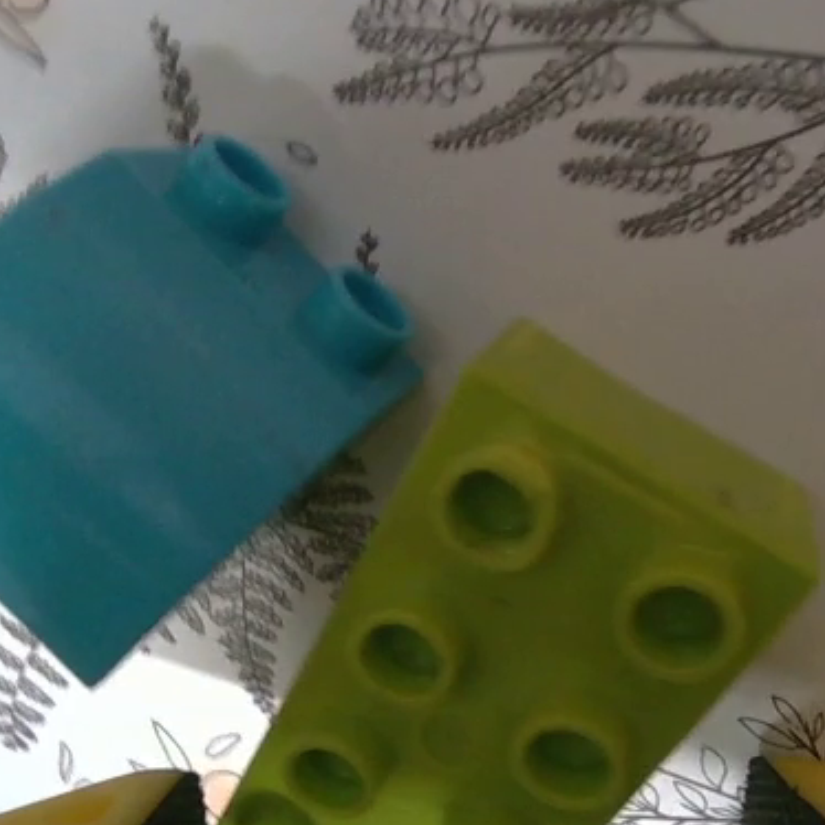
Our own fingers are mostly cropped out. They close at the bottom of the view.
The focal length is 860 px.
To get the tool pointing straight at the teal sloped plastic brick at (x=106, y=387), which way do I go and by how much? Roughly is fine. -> left by 29 mm; up by 50 mm
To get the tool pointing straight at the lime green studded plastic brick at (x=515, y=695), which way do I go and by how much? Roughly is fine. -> right by 3 mm; up by 23 mm
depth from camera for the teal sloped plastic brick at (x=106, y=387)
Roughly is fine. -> approximately 66 mm
